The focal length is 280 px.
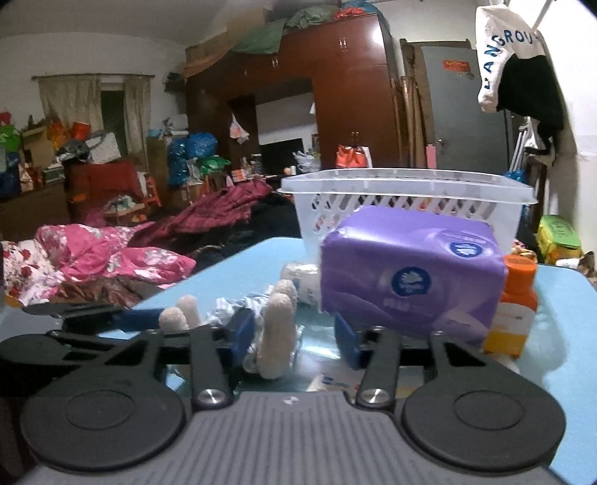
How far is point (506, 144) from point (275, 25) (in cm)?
261.4

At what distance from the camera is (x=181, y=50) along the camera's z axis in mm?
3259

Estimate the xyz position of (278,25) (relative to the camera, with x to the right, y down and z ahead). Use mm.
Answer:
(-178, -2346, 2223)

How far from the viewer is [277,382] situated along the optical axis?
0.181 m

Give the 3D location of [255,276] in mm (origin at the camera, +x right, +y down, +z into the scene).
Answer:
(-56, 38, 384)

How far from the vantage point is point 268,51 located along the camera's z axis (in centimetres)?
238.9

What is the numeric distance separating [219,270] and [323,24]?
9.120 ft

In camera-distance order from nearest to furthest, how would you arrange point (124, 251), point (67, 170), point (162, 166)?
point (124, 251)
point (67, 170)
point (162, 166)

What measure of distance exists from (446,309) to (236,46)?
347.0 cm

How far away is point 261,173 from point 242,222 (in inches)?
82.83

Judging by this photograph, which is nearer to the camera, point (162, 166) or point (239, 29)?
point (239, 29)

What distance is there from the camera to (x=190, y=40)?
3.132m

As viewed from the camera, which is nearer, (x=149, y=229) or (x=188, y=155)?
(x=149, y=229)

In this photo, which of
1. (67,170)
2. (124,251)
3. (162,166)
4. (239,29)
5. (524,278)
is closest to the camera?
(524,278)

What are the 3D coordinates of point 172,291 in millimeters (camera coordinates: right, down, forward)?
(-168, 58, 351)

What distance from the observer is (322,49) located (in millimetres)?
2158

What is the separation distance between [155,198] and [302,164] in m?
1.918

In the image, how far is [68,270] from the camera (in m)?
0.922

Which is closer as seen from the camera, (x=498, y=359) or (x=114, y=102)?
(x=498, y=359)

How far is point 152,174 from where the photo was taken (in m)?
3.295

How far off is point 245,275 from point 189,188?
295.7cm

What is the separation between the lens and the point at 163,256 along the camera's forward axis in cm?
116.5

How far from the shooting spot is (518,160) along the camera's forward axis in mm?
1300
